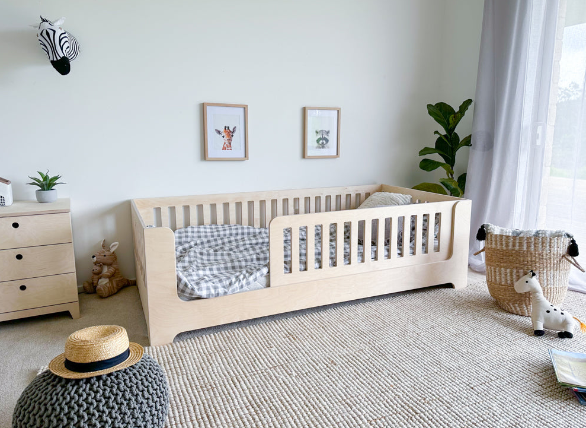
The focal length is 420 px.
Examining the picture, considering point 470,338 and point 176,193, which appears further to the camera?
point 176,193

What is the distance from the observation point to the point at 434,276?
267 cm

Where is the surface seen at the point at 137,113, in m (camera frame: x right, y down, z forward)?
(-0.98, -0.63, 2.65)

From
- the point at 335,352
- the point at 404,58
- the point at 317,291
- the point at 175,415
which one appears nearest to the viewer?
the point at 175,415

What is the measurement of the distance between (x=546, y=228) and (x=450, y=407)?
1.79 metres

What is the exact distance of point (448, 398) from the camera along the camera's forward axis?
61.9 inches

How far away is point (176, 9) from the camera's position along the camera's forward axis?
2.65m

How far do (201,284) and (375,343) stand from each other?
0.88 metres

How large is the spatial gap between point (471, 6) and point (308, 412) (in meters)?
3.28

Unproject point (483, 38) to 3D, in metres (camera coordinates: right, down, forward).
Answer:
(1.39, -1.28, 3.04)

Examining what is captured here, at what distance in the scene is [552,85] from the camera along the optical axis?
2.67 m

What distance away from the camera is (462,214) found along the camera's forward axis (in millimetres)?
2672

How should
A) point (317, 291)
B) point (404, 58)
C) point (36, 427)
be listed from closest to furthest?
point (36, 427) → point (317, 291) → point (404, 58)

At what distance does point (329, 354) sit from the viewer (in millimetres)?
1887

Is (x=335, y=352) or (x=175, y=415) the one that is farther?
(x=335, y=352)

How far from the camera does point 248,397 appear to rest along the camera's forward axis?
1582 millimetres

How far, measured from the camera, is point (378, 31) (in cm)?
331

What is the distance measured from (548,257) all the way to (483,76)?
4.84 ft

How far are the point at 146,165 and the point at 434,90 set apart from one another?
2474 millimetres

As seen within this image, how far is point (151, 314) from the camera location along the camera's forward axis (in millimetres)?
1940

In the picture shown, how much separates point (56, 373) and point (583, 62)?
3062 mm

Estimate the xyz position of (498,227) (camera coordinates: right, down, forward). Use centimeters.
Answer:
(120, 8, 243)

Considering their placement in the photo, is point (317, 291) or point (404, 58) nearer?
point (317, 291)
